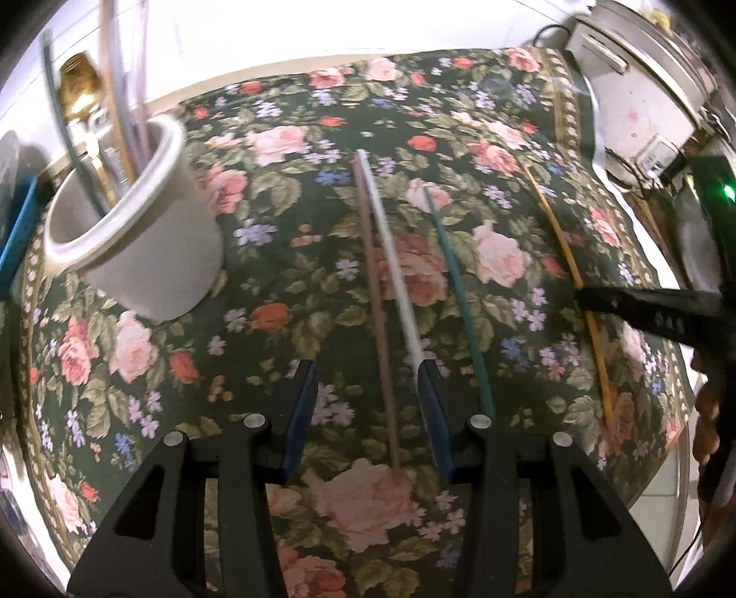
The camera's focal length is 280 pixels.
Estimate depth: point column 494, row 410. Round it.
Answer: Point column 494, row 410 sits about 15 centimetres away.
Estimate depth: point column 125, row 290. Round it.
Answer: Point column 125, row 290 sits about 10 centimetres away.
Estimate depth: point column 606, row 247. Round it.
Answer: Point column 606, row 247 sits about 22 centimetres away.
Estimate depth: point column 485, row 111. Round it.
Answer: Point column 485, row 111 sits about 28 centimetres away.
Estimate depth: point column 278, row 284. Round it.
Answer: Point column 278, row 284 sits about 17 centimetres away.
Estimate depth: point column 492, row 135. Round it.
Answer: Point column 492, row 135 sits about 26 centimetres away.
